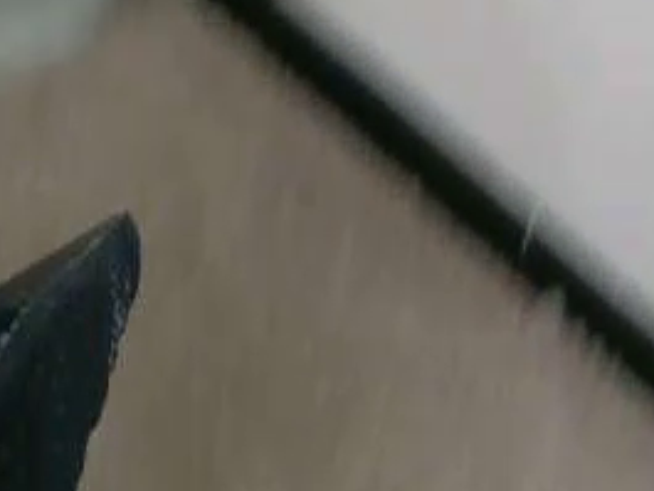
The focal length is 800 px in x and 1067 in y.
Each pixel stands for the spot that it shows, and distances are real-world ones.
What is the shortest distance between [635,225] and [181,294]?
31.6 centimetres

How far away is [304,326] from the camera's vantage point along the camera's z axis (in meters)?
0.55

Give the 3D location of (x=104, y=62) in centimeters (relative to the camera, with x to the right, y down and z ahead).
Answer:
(-15.7, -9.8, 58.7)

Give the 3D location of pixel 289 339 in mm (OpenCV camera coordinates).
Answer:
(-24, 46, 540)

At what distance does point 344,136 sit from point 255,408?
199mm

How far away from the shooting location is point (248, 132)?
605mm

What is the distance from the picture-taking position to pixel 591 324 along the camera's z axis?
0.62m

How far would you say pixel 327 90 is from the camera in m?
0.64

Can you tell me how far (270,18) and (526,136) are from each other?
0.21 m

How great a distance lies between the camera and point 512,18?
1.753ft

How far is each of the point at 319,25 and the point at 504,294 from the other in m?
0.21

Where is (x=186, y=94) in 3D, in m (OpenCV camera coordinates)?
(-0.102, -0.083, 0.600)

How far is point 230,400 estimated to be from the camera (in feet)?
1.66

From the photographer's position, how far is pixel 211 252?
548mm

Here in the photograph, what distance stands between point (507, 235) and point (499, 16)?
0.454ft

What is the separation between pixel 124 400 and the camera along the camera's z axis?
0.48 metres

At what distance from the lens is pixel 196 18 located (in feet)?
2.09

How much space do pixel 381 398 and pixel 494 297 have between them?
127 millimetres
